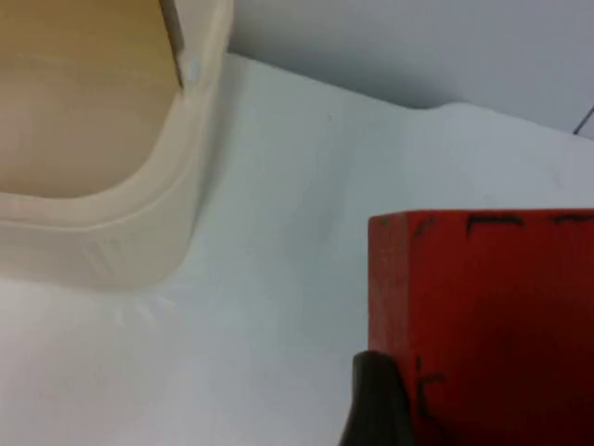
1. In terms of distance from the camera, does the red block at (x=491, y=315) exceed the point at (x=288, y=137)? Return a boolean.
False
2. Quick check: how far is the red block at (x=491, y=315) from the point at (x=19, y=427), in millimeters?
Approx. 394 millimeters.
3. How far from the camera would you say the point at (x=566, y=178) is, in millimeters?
Approx. 530 millimeters.
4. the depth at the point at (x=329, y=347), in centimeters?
Approx. 43.8 centimeters.
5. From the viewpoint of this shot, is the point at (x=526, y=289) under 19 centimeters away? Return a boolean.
True
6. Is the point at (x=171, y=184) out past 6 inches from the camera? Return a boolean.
True
